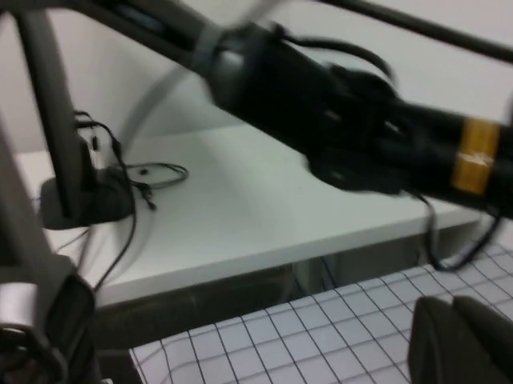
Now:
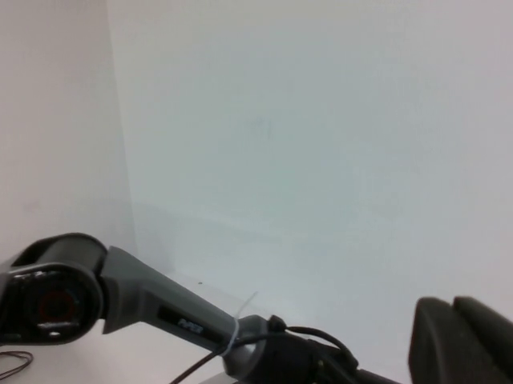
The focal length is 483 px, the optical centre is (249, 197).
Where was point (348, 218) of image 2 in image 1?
out of view
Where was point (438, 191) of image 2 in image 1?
out of view
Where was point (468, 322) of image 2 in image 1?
on the gripper
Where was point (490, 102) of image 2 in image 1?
out of view
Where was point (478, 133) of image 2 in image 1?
out of view
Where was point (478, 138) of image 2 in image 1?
out of view
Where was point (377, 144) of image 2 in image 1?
out of view
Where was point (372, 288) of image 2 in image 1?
out of view
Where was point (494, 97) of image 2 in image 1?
out of view
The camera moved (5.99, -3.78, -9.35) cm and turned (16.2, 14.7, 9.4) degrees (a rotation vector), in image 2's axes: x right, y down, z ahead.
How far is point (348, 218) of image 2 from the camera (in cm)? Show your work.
Match in image 1: out of view, so can't triangulate
Depth ≈ 75.0 cm
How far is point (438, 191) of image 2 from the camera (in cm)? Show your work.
Match in image 1: out of view, so can't triangulate
Depth ≈ 63.7 cm
